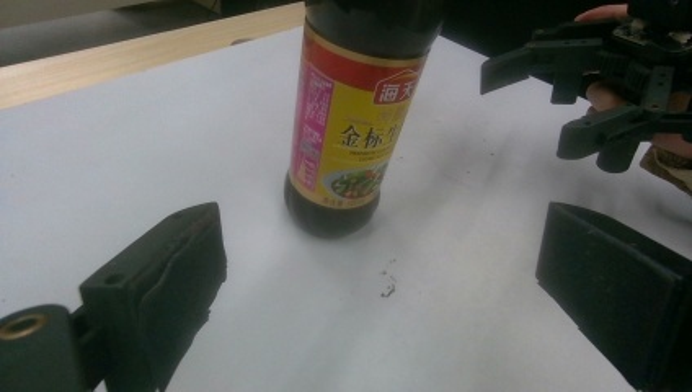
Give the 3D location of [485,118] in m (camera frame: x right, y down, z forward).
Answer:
(0.156, -0.087, 0.396)

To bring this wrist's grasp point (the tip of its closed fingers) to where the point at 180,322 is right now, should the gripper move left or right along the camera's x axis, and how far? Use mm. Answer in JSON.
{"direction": "left", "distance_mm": 44}

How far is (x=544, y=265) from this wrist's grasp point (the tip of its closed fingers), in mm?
48

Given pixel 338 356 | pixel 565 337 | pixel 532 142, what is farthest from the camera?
pixel 532 142

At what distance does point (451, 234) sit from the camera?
26.8 cm

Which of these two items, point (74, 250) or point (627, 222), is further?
point (627, 222)

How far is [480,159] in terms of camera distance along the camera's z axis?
0.341 meters

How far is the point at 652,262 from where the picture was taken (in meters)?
0.061

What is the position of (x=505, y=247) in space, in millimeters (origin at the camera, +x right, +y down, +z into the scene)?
(121, 39, 269)

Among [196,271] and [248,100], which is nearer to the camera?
[196,271]

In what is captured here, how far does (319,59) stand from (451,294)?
0.546ft

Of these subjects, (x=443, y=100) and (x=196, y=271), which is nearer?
(x=196, y=271)

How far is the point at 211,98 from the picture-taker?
32.5cm

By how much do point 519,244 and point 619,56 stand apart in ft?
0.472

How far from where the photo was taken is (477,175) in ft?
1.059

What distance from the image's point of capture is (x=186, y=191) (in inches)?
9.74

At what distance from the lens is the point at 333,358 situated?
19.0cm

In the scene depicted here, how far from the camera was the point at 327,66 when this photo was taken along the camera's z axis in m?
0.155

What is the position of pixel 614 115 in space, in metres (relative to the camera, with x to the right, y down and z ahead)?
(0.144, -0.043, 0.188)

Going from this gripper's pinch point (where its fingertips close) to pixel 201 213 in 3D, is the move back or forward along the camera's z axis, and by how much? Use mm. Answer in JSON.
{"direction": "back", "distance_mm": 28}

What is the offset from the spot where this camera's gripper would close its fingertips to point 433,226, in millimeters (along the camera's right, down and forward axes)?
(57, 15, 156)

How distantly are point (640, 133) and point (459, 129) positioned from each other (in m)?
0.185

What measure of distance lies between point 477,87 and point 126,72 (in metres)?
0.403

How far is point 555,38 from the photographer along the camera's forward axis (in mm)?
265

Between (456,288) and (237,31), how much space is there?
16.96 inches

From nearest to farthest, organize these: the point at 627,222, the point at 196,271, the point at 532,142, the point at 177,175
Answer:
the point at 196,271 < the point at 177,175 < the point at 627,222 < the point at 532,142
